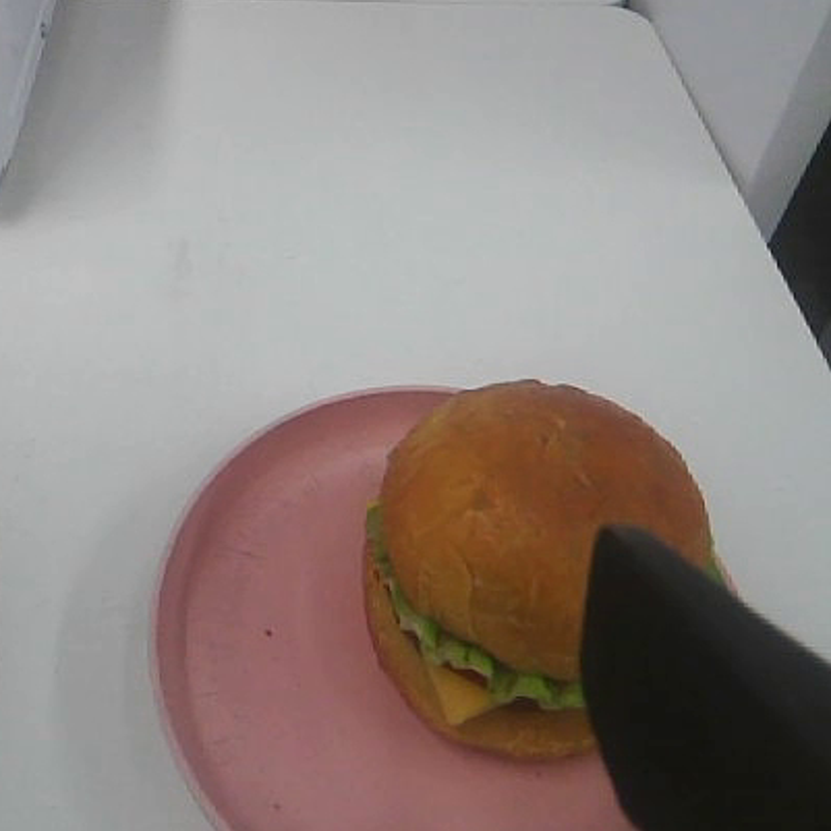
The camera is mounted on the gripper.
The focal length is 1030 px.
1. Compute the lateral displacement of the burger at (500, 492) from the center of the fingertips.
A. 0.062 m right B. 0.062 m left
A
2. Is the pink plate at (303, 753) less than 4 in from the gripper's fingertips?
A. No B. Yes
A
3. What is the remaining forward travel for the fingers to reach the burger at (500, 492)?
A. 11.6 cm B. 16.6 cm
B
